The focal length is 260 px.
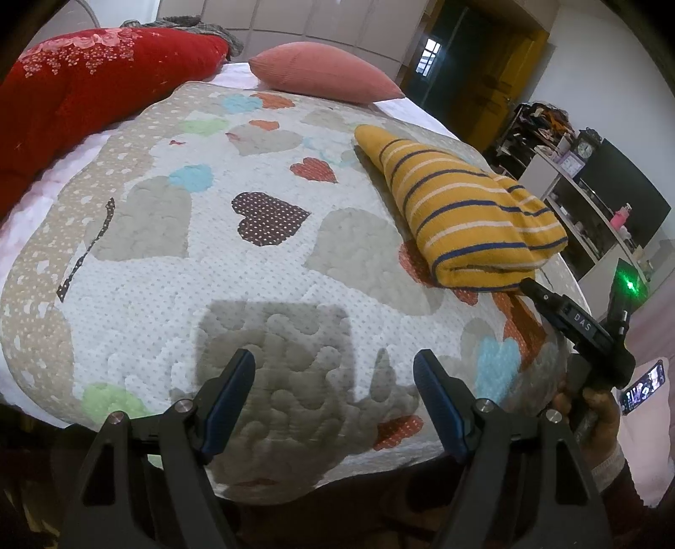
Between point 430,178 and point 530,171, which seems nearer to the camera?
point 430,178

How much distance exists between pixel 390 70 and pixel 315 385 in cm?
246.5

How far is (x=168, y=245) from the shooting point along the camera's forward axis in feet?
0.55

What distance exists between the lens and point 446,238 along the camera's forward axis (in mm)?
194

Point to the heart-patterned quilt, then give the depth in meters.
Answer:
(253, 296), 0.163 meters

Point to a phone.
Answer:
(643,387)

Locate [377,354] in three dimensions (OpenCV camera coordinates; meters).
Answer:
(0.029, 0.048, 0.168)

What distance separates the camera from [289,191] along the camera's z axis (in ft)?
0.84

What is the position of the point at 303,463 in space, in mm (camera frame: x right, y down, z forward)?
(-20, 122, 143)

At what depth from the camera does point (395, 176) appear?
25.3cm

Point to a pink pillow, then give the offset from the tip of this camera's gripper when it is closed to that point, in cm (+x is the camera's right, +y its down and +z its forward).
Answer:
(325, 72), offset (-2.2, -57.0, 36.9)

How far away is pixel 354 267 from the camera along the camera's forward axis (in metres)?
0.21

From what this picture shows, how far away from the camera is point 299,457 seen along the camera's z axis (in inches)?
5.54

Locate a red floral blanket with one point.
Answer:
[85,93]

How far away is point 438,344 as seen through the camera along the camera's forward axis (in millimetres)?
187

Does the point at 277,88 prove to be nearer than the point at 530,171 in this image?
Yes

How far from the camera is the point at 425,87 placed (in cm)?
242.5

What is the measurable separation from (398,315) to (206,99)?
552 millimetres

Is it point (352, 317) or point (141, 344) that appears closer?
point (141, 344)

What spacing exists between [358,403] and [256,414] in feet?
0.21

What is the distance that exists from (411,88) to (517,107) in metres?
1.45
